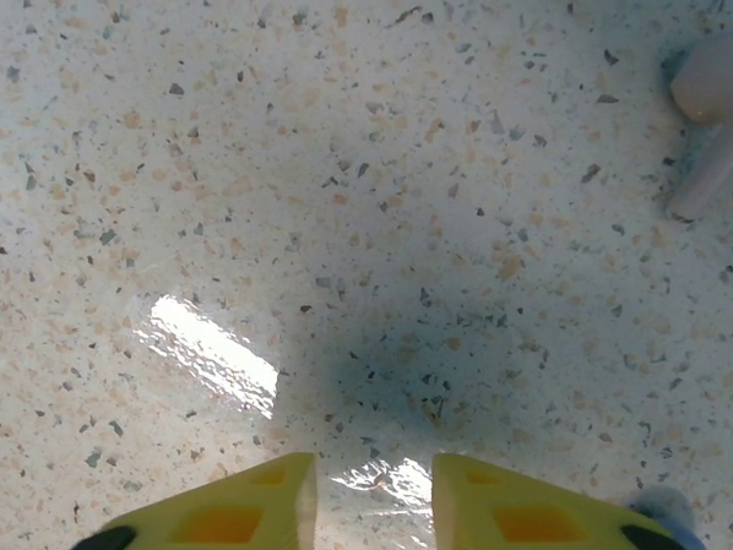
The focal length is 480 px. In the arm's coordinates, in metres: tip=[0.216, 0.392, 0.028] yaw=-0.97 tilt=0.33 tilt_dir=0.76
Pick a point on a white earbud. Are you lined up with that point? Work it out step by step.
White earbud: at (715, 86)
Going straight down, the gripper lands at: (377, 441)
Offset right in the picture: about 0.062 m
Offset up in the picture: about 0.073 m
Picture right, in the arm's axes = (cos(yaw), sin(yaw)) = (cos(-0.97), sin(-0.97)) = (0.565, -0.825)
Picture up, in the arm's axes = (-sin(yaw), cos(yaw)) = (0.825, 0.565)
Move = offset right * picture right + offset up * picture up = 0.062 * (0.565, -0.825) + 0.073 * (0.825, 0.565) = (0.095, -0.010) m
Target = tip + move = (0.216, 0.392) + (0.095, -0.010) = (0.311, 0.382) m
Length of the move = sqrt(0.095^2 + (-0.010)^2) = 0.096 m
Lined up (within 0.02 m)? 0.096 >= 0.02, so no
